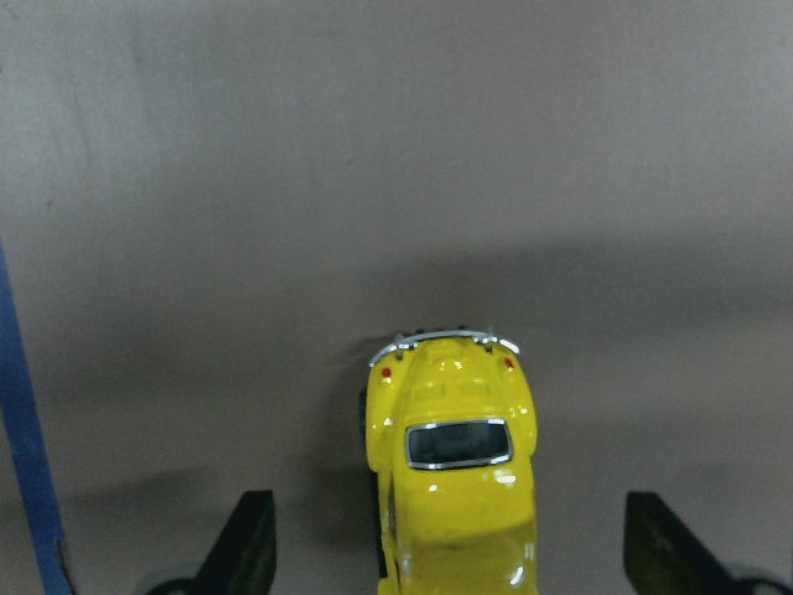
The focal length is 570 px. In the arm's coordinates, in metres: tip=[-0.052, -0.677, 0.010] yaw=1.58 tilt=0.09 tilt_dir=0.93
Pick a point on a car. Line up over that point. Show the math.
Car: at (447, 403)
Spot straight below the gripper: (444, 505)
Gap right in the picture ~ 0.000 m
Gap up in the picture ~ 0.032 m
Picture right, in the arm's axes = (cos(yaw), sin(yaw)) = (cos(1.58), sin(1.58)) = (-0.009, 1.000)
Picture up, in the arm's axes = (-sin(yaw), cos(yaw)) = (-1.000, -0.009)
Move = gap right * picture right + gap up * picture up = 0.000 * (-0.009, 1.000) + 0.032 * (-1.000, -0.009) = (-0.032, 0.000) m
Target = tip + move = (-0.052, -0.677) + (-0.032, 0.000) = (-0.084, -0.677) m
Length of the move = sqrt((-0.032)**2 + 0.000**2) = 0.032 m
Already lined up (within 0.02 m)? 0.032 >= 0.02, so no
